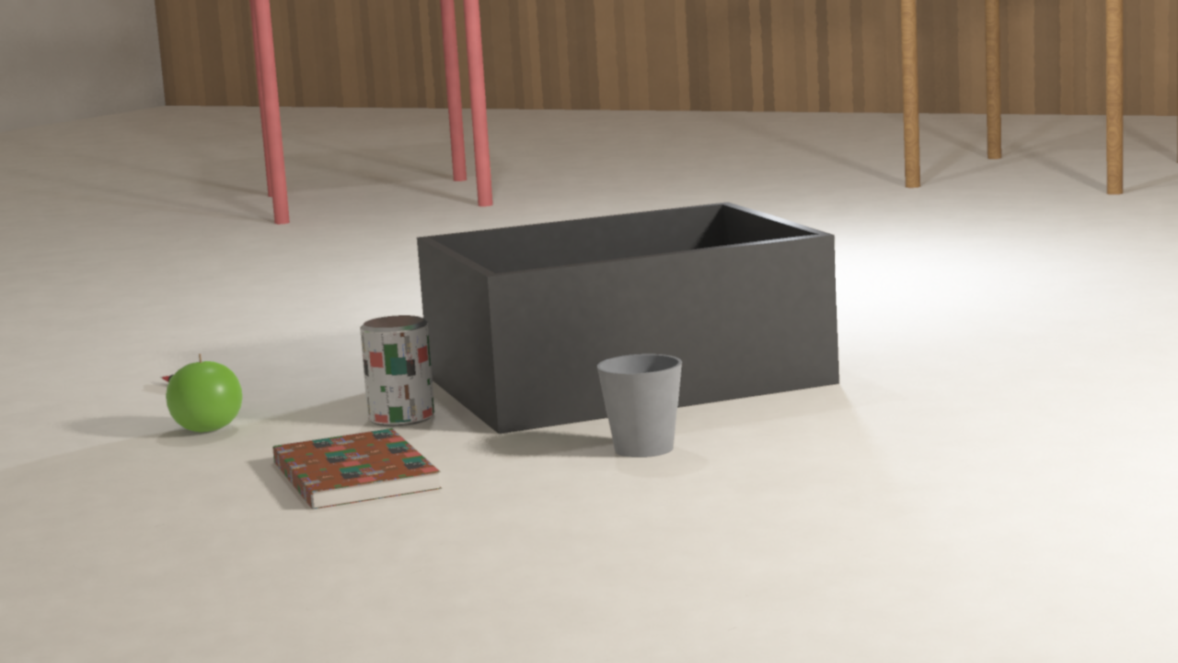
[request] checking depth order, the surface at column 1028, row 111 or the book at pixel column 355, row 468 nearer the camera? Format: JSON
[reply] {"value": "book at pixel column 355, row 468"}
[request] If you stretched a string from the surface at column 738, row 376 straight to the can at pixel column 397, row 370, how long would it be? Answer in m. Format: JSON
[reply] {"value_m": 0.37}
[request] Would the can at pixel column 397, row 370 be more than 5m from the camera in this shot? Format: JSON
[reply] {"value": false}
[request] Is the surface at column 311, row 488 at less than 1m from the camera? Format: JSON
[reply] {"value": false}
